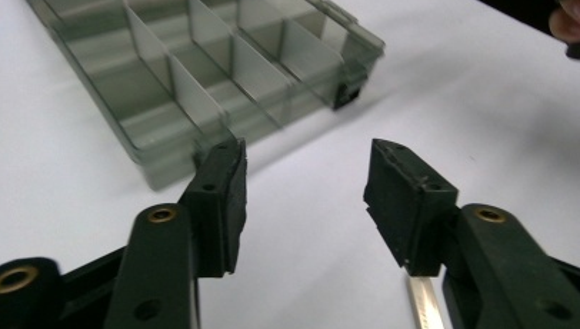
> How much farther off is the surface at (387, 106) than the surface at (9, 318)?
21.2 cm
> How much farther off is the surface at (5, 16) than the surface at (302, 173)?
5.3 cm
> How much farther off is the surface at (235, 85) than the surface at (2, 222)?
8.5 cm
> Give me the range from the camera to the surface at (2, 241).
15.3 cm
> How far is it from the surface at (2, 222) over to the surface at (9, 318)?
15.3 cm
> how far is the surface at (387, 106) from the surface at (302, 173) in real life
10.7 cm
